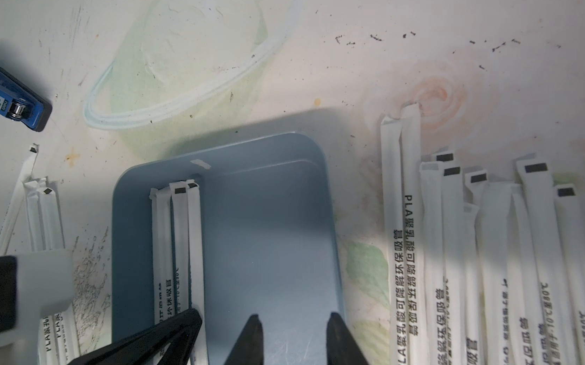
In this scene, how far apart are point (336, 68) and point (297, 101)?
0.043m

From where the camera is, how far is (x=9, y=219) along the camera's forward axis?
0.965 feet

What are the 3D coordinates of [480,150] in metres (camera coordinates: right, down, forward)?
(0.134, -0.021, 0.173)

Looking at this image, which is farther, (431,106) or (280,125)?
(280,125)

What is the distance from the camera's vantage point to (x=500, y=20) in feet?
0.601

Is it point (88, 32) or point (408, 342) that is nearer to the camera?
point (408, 342)

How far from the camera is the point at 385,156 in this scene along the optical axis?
0.606 ft

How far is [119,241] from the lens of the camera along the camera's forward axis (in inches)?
7.84

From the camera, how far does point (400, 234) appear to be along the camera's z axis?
0.572 ft

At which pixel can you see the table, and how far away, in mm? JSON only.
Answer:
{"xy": [350, 61], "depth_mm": 207}

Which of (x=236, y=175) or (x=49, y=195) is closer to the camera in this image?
(x=236, y=175)

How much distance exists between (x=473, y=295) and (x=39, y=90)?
522 millimetres

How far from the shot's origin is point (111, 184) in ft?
0.855

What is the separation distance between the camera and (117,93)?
0.276m

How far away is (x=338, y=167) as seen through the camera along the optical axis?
19.7 centimetres

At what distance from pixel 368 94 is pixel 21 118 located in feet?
1.332

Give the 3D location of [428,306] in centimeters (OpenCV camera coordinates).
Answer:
(9.2, 7.9, 16.2)

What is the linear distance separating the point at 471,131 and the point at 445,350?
14.2 centimetres
